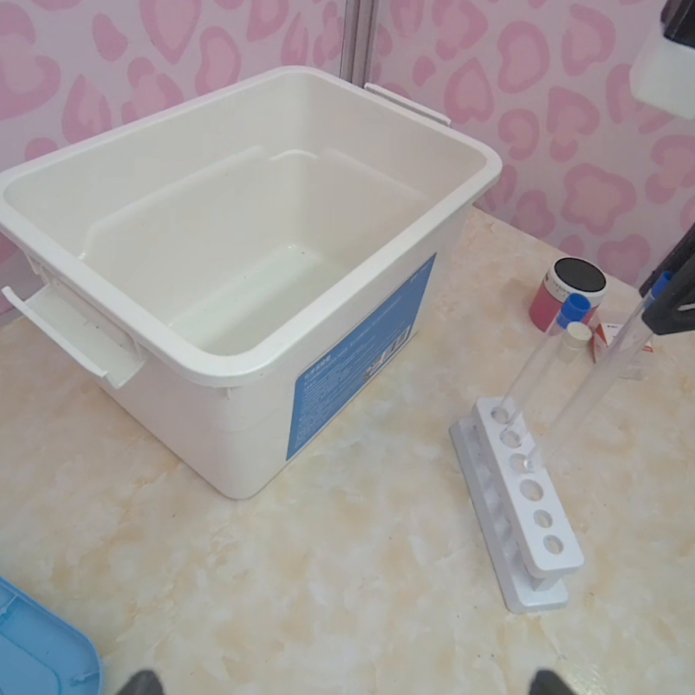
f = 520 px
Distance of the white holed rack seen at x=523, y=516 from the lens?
Approximately 37.1 centimetres.
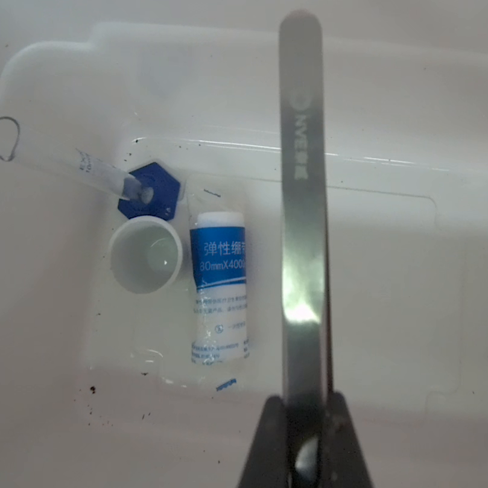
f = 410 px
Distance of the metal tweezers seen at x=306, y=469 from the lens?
Approximately 7.9 centimetres.
